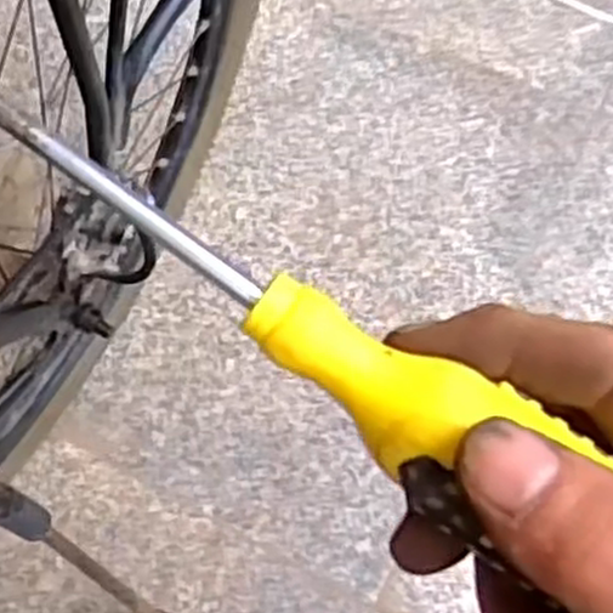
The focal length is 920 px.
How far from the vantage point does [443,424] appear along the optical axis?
178mm

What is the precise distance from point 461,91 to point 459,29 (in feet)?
0.290

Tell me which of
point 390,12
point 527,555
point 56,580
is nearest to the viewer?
point 527,555

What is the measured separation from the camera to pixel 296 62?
1.060 metres

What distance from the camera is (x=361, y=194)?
994mm

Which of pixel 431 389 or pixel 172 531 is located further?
pixel 172 531

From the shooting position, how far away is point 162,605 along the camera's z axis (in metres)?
0.763

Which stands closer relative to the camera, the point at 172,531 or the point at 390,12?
the point at 172,531

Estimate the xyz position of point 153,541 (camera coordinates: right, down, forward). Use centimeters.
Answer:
(-13.4, 20.7, 79.3)

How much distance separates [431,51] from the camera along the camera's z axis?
3.588 feet

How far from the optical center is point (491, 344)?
193mm

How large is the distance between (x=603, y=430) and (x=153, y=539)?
0.656 meters

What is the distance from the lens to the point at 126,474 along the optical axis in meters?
0.817

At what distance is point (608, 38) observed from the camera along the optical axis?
1133 mm

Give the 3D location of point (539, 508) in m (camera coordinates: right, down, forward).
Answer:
(0.039, 0.034, 0.164)

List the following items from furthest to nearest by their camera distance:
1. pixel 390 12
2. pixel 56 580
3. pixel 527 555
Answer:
pixel 390 12 > pixel 56 580 > pixel 527 555

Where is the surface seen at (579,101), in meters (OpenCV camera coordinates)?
(0.296, -0.226, 1.084)

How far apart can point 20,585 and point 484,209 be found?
1.968ft

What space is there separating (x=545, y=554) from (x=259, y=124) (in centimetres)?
89.0

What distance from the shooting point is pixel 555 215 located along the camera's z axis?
1.011m

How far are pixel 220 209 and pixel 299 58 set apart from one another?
224 millimetres

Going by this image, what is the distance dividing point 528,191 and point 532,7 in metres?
0.261
